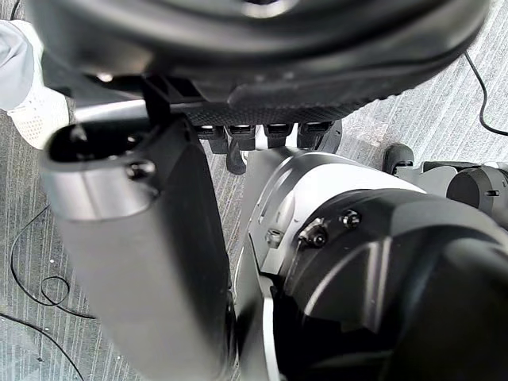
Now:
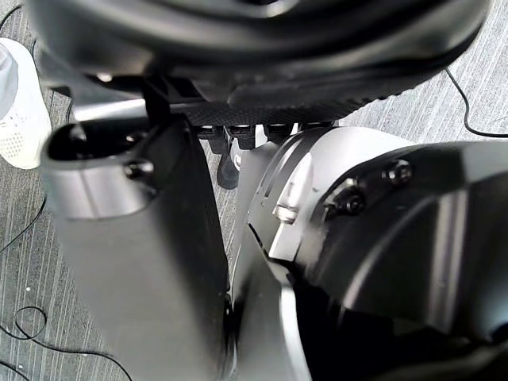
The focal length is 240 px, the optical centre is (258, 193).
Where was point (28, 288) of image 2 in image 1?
[51, 260]
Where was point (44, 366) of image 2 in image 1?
[67, 329]
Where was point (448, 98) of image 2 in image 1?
[464, 87]
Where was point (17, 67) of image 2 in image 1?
[33, 50]
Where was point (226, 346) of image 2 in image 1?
on the gripper
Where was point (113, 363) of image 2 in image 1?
hidden
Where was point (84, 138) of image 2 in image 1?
on the gripper
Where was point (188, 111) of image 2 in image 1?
on the gripper
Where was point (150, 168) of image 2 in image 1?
on the gripper
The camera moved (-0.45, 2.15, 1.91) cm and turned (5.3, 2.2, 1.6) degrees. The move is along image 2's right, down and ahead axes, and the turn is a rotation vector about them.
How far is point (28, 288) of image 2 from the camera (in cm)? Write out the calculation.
Same point in image 1: (51, 260)
Lens distortion: small
With the camera's turn undone = (51, 260) rotated by (-5.3, -2.2, -1.6) degrees = (30, 294)
Parallax in y = 294 - 288 = 6 px, too small to triangulate
Depth by eye ≈ 66.9 cm
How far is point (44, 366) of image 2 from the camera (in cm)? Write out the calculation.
Same point in image 1: (67, 329)
Lens distortion: too large to triangulate
Depth by eye ≈ 72.0 cm
